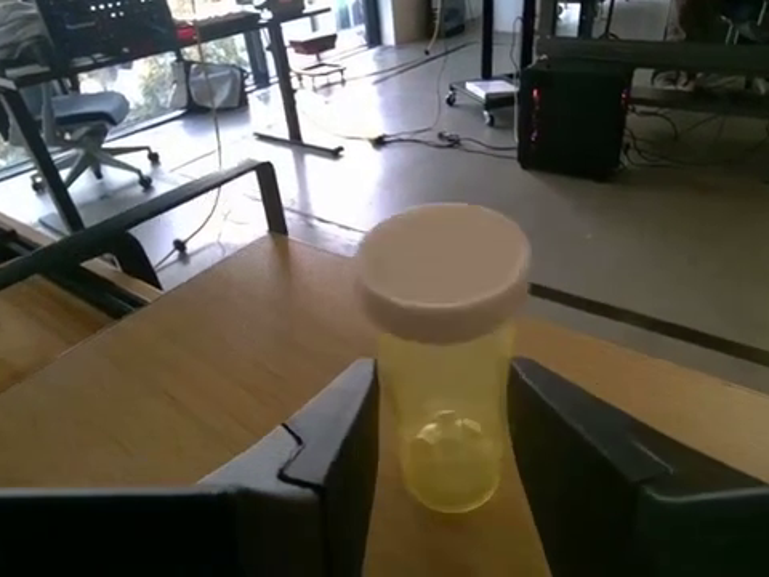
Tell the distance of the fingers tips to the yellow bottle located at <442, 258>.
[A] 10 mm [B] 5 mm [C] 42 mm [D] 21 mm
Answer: [C] 42 mm
